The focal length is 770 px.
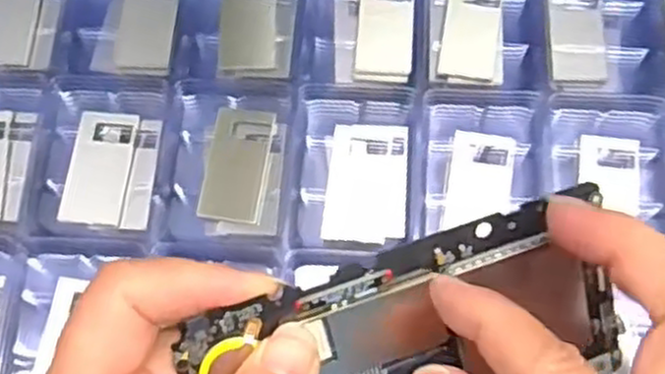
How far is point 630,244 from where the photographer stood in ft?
0.604

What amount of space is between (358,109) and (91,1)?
4.69 inches

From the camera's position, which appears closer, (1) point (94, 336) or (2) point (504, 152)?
(1) point (94, 336)

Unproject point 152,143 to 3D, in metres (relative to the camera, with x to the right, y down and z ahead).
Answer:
(-0.068, -0.017, 0.295)

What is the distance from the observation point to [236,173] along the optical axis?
28.9cm

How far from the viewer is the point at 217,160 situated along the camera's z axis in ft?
0.951

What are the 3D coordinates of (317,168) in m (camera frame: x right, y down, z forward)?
(-0.006, -0.007, 0.286)

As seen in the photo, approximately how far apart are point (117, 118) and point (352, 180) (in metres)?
0.093

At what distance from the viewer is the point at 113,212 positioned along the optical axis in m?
0.287

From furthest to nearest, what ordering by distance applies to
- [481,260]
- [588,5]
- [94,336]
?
[588,5] → [481,260] → [94,336]

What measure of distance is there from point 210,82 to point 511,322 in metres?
0.162

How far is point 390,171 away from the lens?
286 mm

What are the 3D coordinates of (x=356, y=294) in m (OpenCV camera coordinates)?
(0.007, 0.029, 0.206)

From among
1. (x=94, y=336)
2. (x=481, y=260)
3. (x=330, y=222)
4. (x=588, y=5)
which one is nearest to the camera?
(x=94, y=336)

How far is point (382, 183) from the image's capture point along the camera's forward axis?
0.935 feet

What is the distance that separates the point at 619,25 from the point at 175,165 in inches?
7.33

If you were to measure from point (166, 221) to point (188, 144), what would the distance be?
3.1 centimetres

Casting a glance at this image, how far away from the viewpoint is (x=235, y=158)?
290 millimetres

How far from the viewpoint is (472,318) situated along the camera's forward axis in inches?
7.55

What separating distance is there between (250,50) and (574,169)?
0.440 ft

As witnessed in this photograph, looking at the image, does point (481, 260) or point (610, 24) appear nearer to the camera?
point (481, 260)

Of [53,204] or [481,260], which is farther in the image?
[53,204]

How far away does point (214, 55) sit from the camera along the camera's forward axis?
30.4 cm
